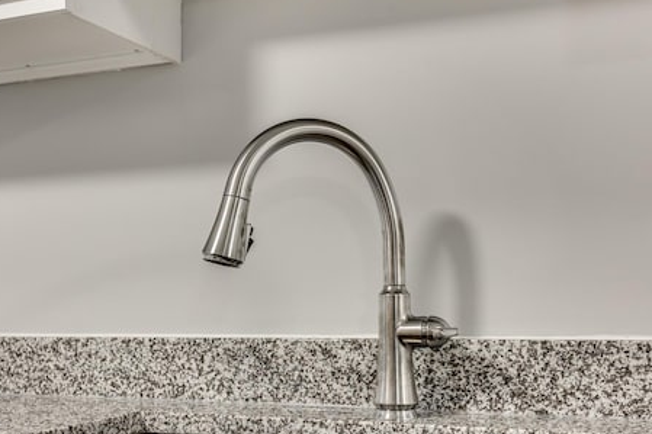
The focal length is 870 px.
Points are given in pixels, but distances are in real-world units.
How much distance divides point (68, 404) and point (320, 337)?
39 centimetres

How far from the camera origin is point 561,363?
113 cm

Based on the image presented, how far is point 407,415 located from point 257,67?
582mm

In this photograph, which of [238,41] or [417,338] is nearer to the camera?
[417,338]

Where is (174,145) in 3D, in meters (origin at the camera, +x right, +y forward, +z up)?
(-0.24, 1.40, 0.11)

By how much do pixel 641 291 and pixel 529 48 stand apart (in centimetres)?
36

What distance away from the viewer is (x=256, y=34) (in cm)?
136

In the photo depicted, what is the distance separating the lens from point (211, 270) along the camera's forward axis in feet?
4.45

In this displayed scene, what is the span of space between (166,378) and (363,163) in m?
0.48

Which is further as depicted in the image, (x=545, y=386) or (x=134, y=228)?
(x=134, y=228)

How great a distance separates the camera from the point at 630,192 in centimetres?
114

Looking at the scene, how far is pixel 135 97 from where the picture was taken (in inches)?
56.3

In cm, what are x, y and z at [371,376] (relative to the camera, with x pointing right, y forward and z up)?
(6, 122, -22)

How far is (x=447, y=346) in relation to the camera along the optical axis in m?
1.19

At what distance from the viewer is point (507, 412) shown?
45.0 inches

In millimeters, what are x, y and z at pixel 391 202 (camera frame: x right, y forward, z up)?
(85, 1137, 19)

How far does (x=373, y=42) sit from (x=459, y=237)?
0.31 metres

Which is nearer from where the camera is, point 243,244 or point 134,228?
point 243,244

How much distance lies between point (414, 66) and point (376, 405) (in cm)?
48

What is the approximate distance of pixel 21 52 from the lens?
1.37 m

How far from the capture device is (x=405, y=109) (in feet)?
4.15
